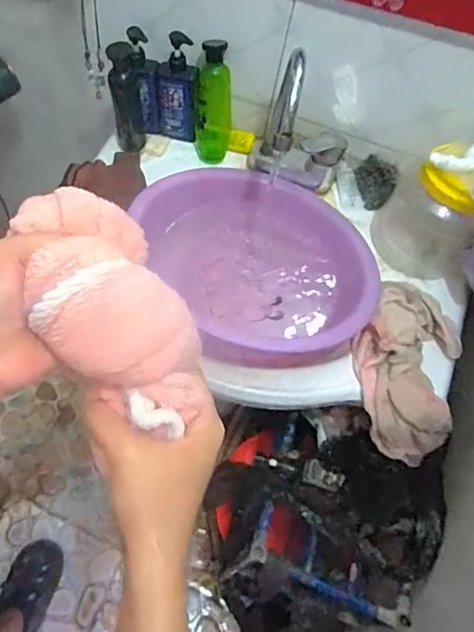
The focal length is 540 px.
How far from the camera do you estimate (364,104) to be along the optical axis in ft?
2.599

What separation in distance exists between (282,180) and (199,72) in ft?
0.707

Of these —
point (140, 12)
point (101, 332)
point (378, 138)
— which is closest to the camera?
point (101, 332)

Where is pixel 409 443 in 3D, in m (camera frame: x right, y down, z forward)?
(0.216, 0.156, 0.758)

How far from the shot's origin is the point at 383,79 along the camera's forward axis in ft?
2.453

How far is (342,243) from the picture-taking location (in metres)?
0.822

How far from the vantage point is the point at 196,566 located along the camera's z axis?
1.372m

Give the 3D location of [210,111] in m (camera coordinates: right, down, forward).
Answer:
(-0.047, -0.340, 0.850)

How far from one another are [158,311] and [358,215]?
654mm

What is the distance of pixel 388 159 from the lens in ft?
2.800

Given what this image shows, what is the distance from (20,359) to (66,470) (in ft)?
4.036

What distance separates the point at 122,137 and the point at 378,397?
57.3 centimetres

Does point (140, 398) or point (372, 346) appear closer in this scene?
point (140, 398)

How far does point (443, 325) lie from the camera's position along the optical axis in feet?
2.558

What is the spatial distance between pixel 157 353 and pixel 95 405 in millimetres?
63

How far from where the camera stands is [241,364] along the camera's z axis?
74.7cm

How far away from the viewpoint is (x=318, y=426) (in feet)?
2.999

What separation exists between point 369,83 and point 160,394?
0.638 metres

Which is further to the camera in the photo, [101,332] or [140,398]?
[140,398]

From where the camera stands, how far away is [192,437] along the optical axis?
0.319 metres

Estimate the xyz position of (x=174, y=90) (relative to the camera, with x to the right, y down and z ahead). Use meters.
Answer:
(-0.101, -0.361, 0.811)

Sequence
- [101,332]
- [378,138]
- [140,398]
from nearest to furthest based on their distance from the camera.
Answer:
1. [101,332]
2. [140,398]
3. [378,138]

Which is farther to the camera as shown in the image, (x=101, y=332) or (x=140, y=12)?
(x=140, y=12)
